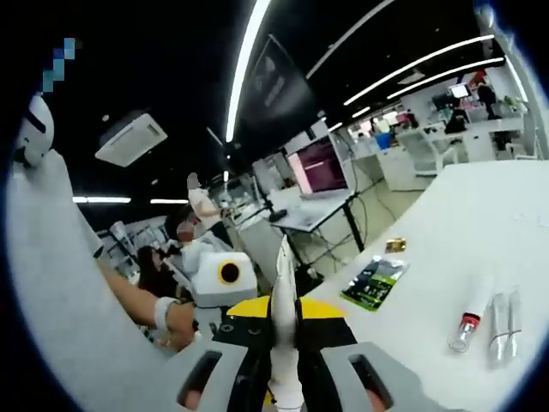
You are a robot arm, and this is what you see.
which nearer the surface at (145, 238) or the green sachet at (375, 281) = the green sachet at (375, 281)
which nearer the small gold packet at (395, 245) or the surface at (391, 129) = the small gold packet at (395, 245)
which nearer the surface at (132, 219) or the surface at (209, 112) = the surface at (209, 112)
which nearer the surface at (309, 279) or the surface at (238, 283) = the surface at (238, 283)
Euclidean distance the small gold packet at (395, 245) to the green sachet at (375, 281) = 0.15 metres
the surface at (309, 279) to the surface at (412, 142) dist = 1.72 metres
